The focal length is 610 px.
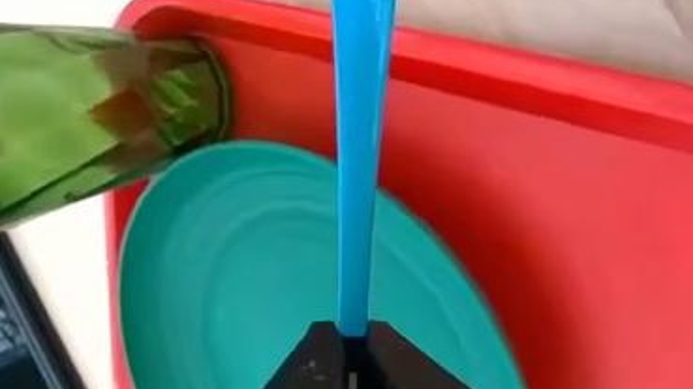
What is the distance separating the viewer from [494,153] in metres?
0.232

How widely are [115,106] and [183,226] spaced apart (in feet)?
0.325

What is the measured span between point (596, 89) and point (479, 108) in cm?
4.9

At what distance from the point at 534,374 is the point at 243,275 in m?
0.160

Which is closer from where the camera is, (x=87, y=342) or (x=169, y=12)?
(x=169, y=12)

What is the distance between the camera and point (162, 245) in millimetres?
337

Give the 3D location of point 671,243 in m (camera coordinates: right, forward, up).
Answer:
(0.105, 0.203, -0.016)

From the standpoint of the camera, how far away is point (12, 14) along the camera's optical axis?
1.358 ft

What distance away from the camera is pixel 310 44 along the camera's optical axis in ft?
0.842

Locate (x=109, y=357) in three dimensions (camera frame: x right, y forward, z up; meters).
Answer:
(-0.182, 0.447, -0.125)

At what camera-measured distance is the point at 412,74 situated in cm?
23.6

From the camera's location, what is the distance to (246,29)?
27.3cm

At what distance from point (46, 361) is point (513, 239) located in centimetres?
41.7

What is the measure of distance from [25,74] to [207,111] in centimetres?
9.3

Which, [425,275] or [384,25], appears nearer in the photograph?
[384,25]

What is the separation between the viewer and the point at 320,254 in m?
0.292

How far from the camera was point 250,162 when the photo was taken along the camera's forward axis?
0.285 meters

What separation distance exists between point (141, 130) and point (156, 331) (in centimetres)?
14.8

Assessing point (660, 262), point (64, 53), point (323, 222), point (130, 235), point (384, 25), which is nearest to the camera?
point (384, 25)

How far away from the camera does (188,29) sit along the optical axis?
30.7cm

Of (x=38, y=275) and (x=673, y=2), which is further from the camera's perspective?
(x=38, y=275)

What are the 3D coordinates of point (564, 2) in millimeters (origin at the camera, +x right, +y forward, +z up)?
(70, 208, 62)

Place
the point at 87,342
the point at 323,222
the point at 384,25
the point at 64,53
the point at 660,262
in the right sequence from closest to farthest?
the point at 384,25 < the point at 660,262 < the point at 64,53 < the point at 323,222 < the point at 87,342
